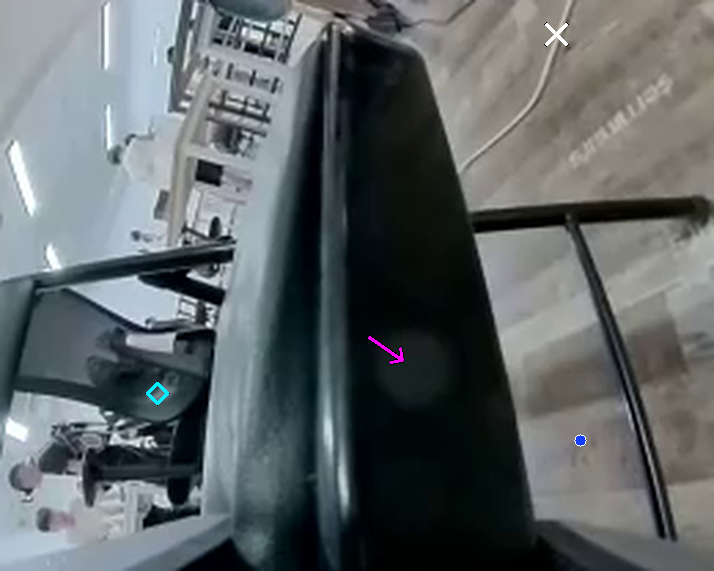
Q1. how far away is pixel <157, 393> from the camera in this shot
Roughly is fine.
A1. 117 centimetres

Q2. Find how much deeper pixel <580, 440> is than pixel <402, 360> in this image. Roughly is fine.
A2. 33 centimetres

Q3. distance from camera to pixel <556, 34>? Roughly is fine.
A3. 60 centimetres

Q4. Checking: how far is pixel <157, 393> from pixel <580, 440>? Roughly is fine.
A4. 116 centimetres

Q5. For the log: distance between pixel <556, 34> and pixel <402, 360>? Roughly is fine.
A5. 75 centimetres

